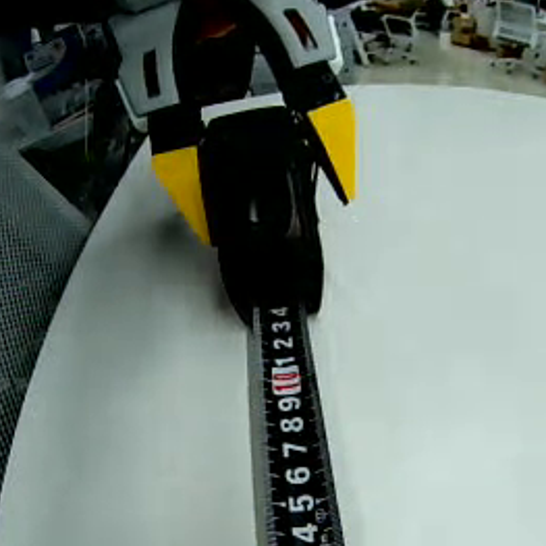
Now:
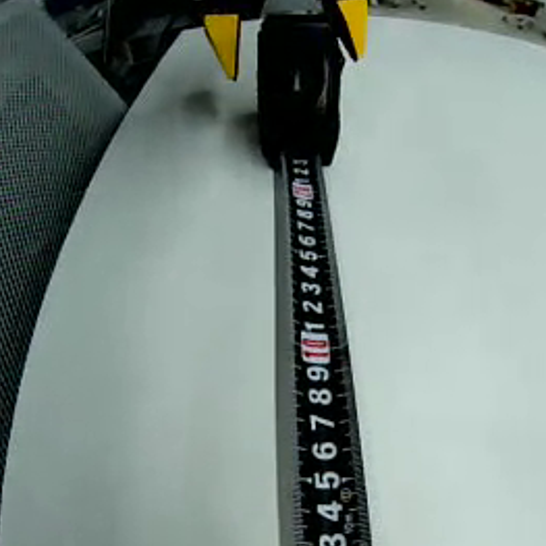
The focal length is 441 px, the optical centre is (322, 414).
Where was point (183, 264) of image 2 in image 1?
[139, 473]
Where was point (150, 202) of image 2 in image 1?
[103, 375]
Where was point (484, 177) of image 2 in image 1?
[500, 299]
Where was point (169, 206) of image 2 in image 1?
[122, 382]
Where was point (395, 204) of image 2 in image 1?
[392, 363]
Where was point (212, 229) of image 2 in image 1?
[171, 420]
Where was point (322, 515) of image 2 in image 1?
moved
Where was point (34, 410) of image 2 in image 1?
out of view
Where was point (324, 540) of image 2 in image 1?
moved
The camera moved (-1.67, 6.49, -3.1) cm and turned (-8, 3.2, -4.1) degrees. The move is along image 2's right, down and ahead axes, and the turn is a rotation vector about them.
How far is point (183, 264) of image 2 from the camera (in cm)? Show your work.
In image 1: (139, 473)
Lens distortion: too large to triangulate
Estimated depth ≈ 18.8 cm
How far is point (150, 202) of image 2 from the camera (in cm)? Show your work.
In image 1: (103, 375)
Lens distortion: too large to triangulate
Estimated depth ≈ 20.9 cm
